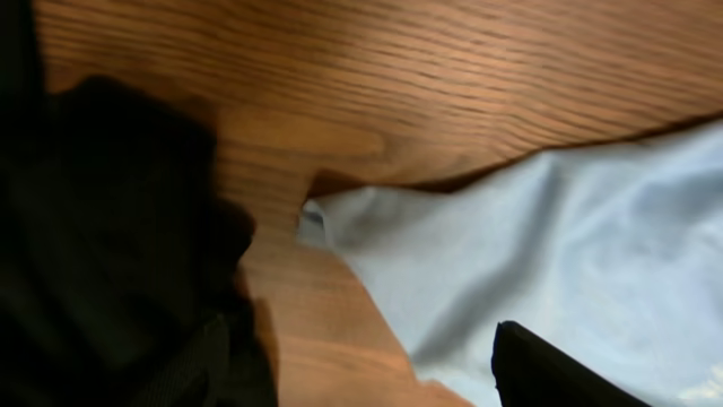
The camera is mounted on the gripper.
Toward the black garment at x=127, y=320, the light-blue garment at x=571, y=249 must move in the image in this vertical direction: down.
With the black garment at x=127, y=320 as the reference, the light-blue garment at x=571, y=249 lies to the right in the picture.
